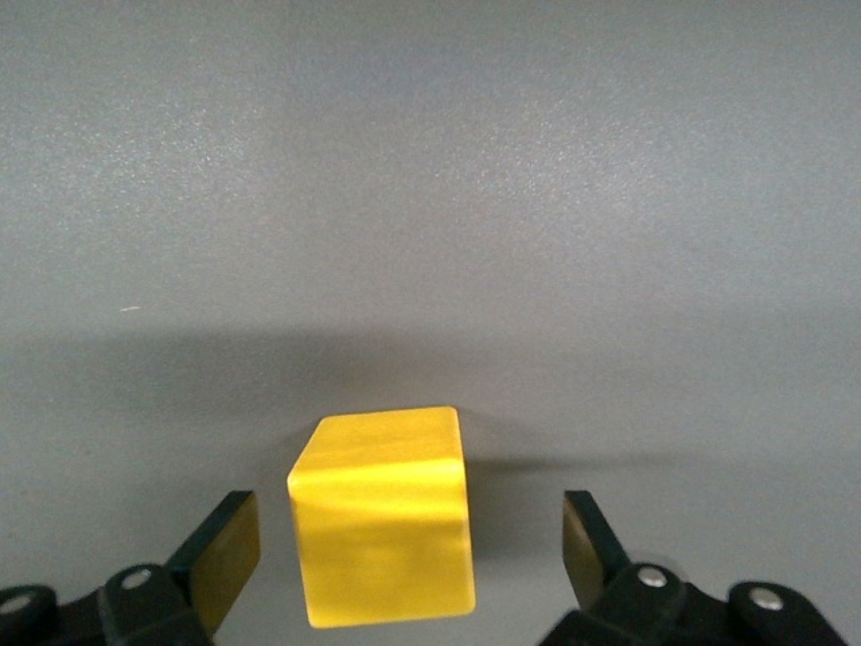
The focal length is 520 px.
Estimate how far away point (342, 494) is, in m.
0.142
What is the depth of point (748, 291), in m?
0.189
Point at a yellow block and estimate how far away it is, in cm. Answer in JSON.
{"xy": [378, 478], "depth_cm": 14.2}
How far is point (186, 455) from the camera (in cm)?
19.5
